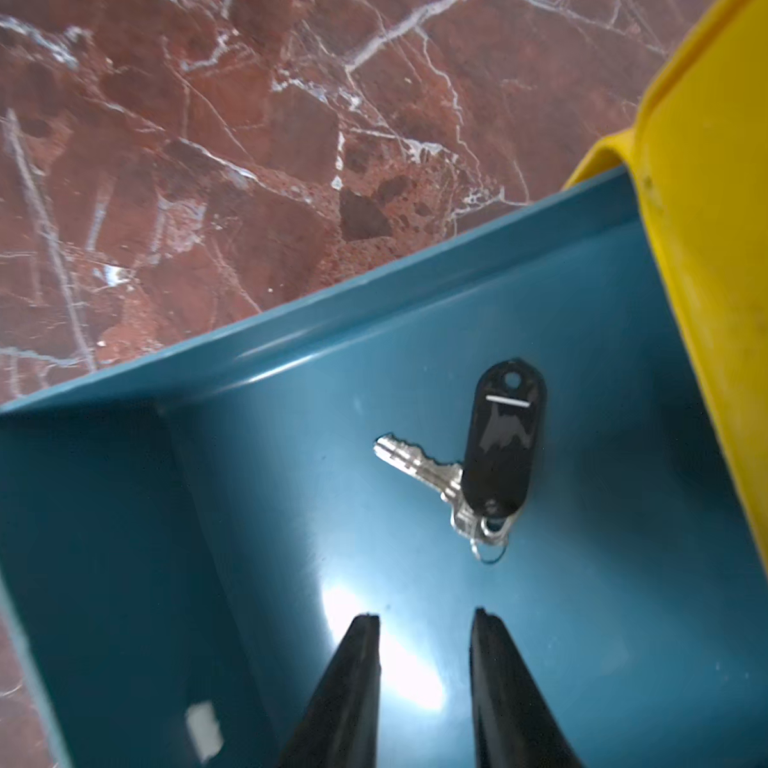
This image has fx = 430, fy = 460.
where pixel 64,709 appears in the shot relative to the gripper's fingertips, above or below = below
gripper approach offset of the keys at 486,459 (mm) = 57
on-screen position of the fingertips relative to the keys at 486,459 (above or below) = below
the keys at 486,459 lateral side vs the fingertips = right
